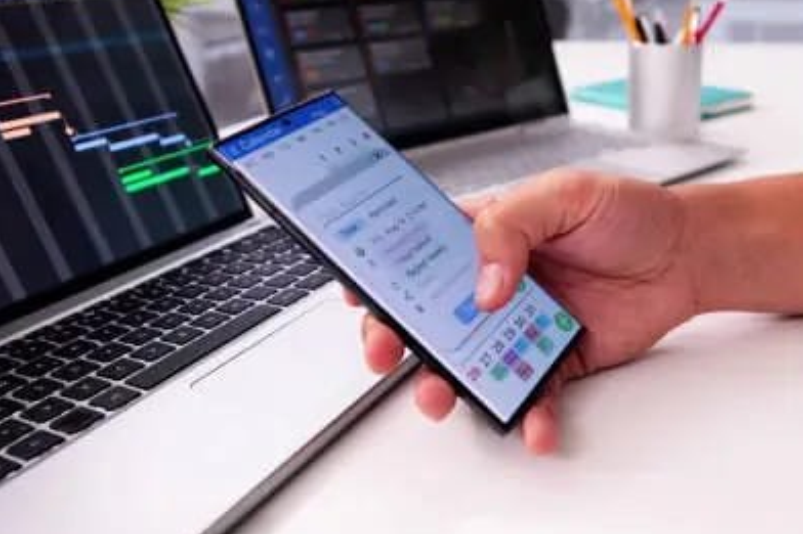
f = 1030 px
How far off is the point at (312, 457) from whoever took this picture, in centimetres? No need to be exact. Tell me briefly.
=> The depth is 46 centimeters.
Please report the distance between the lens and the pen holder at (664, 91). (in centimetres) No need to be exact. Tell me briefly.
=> Estimated at 91 centimeters.
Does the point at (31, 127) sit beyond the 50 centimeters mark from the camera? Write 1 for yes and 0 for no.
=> 1
